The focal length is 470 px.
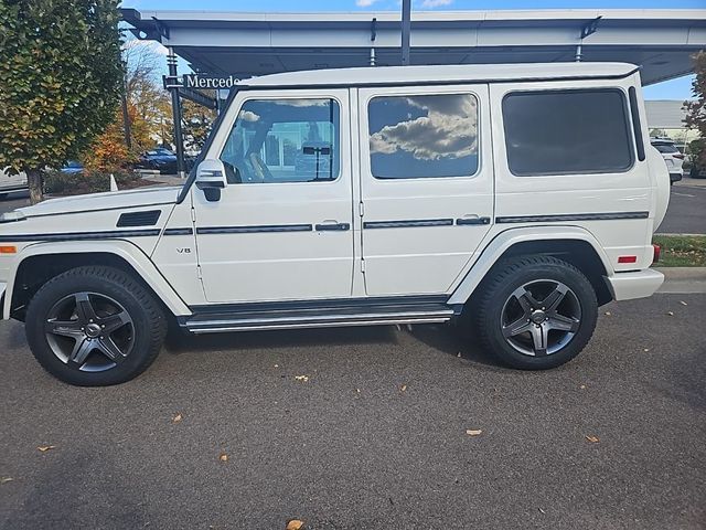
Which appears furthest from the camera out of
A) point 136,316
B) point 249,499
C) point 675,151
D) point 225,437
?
point 675,151

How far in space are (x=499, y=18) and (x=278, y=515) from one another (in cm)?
1571

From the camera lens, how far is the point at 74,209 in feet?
11.5

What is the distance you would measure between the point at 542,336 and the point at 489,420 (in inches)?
38.8

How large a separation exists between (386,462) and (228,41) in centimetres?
1596

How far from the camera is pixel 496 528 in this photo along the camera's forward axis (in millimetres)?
2207

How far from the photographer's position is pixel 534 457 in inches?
107

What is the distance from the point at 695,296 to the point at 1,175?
1963 centimetres

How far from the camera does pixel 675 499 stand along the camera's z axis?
7.76ft

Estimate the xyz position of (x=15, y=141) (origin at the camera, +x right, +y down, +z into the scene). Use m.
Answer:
(-4.26, -1.55, 5.93)

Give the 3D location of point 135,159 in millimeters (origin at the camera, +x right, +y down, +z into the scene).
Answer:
(-8900, -4304, 19172)

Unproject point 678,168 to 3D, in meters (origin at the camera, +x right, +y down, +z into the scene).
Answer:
(10.37, -3.07, 14.93)

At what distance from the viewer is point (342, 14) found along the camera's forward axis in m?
14.5

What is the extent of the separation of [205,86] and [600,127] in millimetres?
11309

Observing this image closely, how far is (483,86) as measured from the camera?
3551 millimetres

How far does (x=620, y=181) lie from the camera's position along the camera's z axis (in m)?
3.57

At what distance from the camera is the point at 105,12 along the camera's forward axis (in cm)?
624

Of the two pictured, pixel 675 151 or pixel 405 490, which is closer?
pixel 405 490

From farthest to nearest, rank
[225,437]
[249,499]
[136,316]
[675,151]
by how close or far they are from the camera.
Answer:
[675,151] → [136,316] → [225,437] → [249,499]

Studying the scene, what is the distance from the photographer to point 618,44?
15.4 meters

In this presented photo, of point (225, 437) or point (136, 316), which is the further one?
point (136, 316)

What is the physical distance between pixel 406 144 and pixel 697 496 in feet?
9.04

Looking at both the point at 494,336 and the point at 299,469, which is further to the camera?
the point at 494,336
